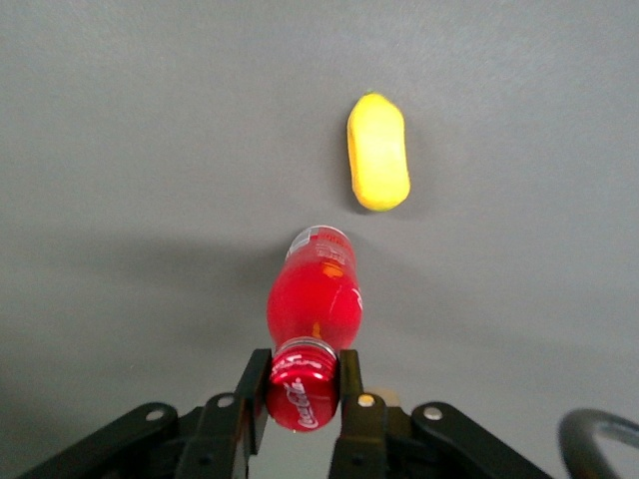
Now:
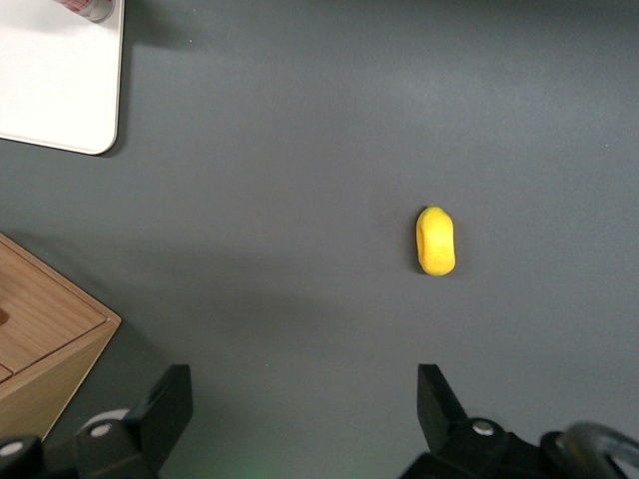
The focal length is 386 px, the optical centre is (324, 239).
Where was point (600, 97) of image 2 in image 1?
out of view
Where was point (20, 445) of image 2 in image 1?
on the gripper
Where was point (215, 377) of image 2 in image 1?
[51, 389]
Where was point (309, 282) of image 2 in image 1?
[182, 233]
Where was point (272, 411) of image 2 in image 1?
hidden
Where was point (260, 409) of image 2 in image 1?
hidden
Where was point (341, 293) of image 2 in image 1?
[236, 248]
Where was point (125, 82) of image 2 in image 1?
out of view
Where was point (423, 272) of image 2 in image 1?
[359, 207]
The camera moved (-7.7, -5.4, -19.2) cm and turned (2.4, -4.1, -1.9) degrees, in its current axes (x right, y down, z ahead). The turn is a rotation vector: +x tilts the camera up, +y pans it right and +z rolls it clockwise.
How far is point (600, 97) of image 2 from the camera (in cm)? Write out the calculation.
Match in image 1: out of view, so can't triangulate
Estimated depth: about 46.0 cm
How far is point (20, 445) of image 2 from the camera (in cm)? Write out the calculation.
Match in image 1: it moves with the camera, so can't triangulate
Estimated depth: about 9.1 cm
